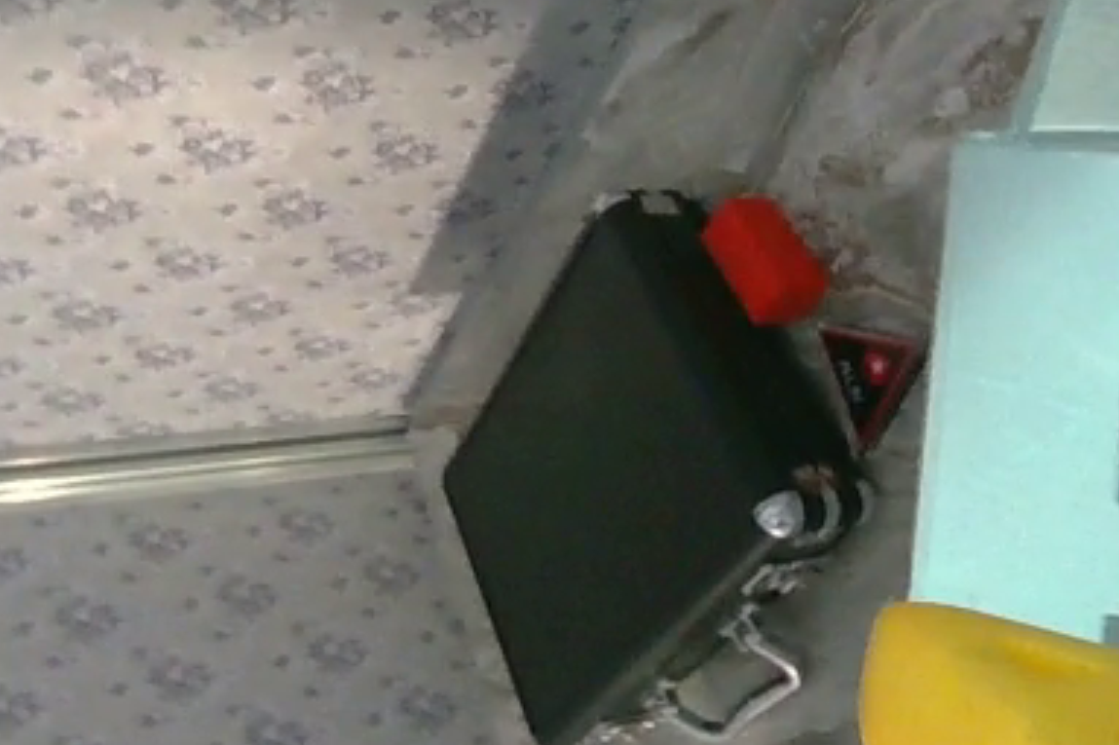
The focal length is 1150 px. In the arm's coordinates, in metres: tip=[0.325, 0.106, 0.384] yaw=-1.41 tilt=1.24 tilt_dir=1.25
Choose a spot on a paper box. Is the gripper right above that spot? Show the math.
Paper box: at (1041, 381)
Where the gripper would land: right of the image
Offset right in the image ≈ -0.068 m
Offset up in the image ≈ 0.007 m
Image right, in the arm's axes = (cos(yaw), sin(yaw)) = (cos(-1.41), sin(-1.41)) = (0.160, -0.987)
Image up, in the arm's axes = (-sin(yaw), cos(yaw)) = (0.987, 0.160)
Move = offset right × image right + offset up × image up = -0.068 × (0.160, -0.987) + 0.007 × (0.987, 0.160) = (-0.004, 0.068) m
Target = tip + move = (0.325, 0.106) + (-0.004, 0.068) = (0.321, 0.174) m
Length of the move = √((-0.004)² + 0.068²) = 0.068 m
Lined up (within 0.02 m)? 0.068 ≥ 0.02, so no
